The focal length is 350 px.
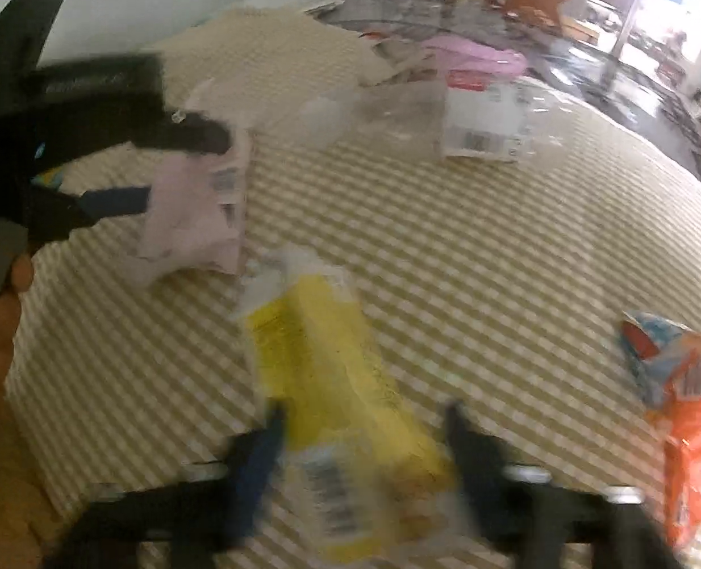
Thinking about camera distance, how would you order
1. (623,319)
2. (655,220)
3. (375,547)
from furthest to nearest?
(655,220), (623,319), (375,547)

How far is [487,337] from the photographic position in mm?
146

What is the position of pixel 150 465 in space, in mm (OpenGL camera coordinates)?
(-91, -78, -123)

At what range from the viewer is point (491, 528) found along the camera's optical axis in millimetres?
58

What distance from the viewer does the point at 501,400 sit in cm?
13.1

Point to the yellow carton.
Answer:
(341, 392)

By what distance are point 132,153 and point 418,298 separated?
0.270m

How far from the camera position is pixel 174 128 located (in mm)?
129

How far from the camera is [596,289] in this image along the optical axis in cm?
15.5

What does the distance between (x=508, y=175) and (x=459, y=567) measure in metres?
0.215

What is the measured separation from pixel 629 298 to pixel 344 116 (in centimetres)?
22.7

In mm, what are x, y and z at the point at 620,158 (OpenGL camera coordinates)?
(226, 116, -218)

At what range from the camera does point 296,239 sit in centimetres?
18.1

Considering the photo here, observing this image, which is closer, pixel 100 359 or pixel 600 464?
pixel 600 464

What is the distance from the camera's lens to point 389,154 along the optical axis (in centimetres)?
21.3

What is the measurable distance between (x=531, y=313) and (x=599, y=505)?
10.7cm

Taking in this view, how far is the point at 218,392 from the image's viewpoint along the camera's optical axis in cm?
14.0

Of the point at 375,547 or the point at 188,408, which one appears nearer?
the point at 375,547
